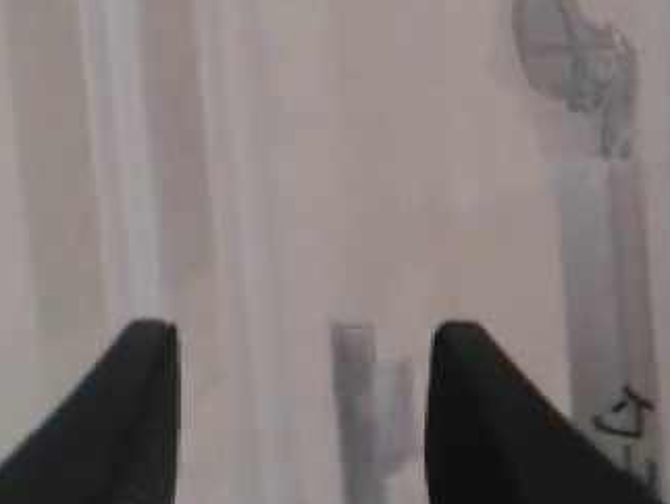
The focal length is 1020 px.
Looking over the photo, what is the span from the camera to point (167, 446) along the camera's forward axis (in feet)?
0.357

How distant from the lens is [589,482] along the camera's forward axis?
0.287 feet

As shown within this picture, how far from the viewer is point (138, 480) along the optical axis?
0.093 m

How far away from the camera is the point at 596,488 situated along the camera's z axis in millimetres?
86

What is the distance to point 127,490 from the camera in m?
0.088

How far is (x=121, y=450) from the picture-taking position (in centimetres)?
8.8

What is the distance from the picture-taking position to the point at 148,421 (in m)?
0.096

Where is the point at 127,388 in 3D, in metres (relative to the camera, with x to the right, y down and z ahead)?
(-0.019, 0.013, 0.099)

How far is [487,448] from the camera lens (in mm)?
96

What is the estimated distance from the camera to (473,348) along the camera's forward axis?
111 mm

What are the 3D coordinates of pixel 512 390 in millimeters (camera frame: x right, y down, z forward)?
(17, 13, 102)
